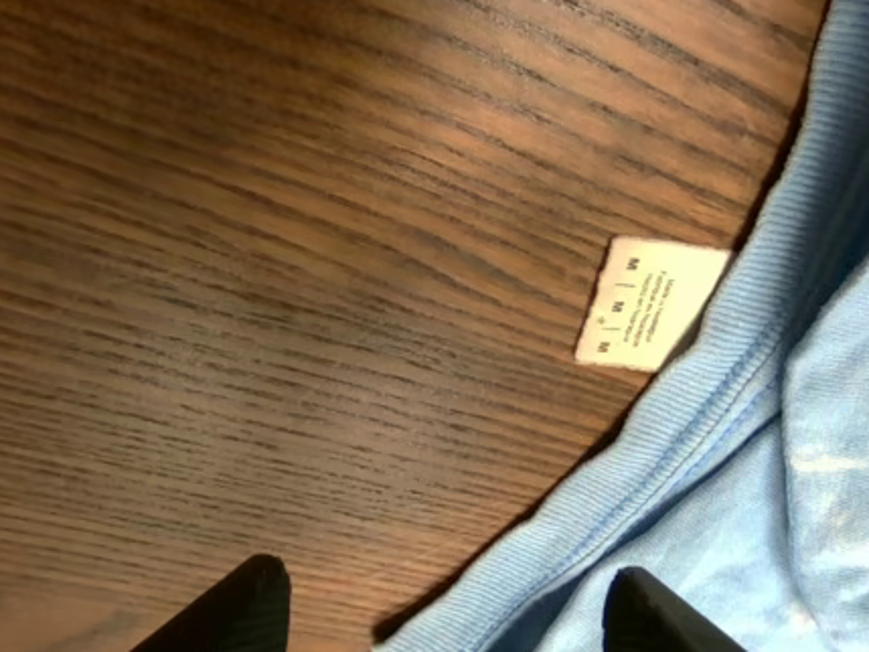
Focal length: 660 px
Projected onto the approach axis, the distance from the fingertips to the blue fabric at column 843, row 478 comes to 0.054 meters.
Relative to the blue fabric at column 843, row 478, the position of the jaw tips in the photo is lower.
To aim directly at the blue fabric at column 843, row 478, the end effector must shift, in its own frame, down.
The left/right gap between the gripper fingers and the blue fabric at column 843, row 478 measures 0.092 meters to the right.
